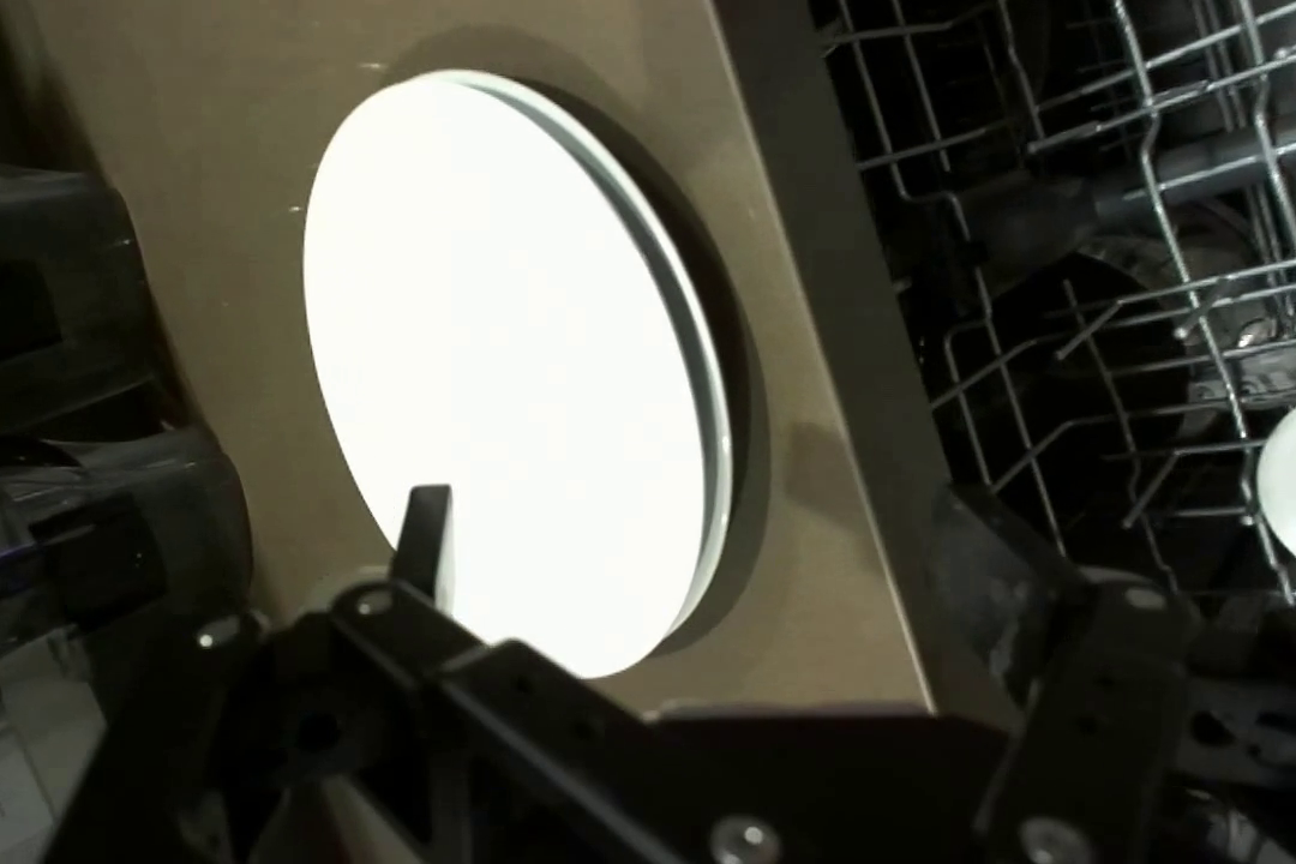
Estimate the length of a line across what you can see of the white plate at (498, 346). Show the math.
True size ≈ 19.2 cm
Opposite edges: (401, 84), (609, 672)
Size in the image = √((609 − 401)² + (672 − 84)²) = 624 px
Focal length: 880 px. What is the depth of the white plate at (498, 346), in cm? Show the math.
Depth = focal length × true size ÷ size in the image = 880 × 19.2 ÷ 624 = 27.1 cm
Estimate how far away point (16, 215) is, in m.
0.54
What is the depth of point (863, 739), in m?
0.09
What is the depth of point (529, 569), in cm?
30.7
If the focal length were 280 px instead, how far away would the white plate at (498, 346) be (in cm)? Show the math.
Depth = focal length × true size ÷ size in the image = 280 × 19.2 ÷ 624 = 8.6 cm
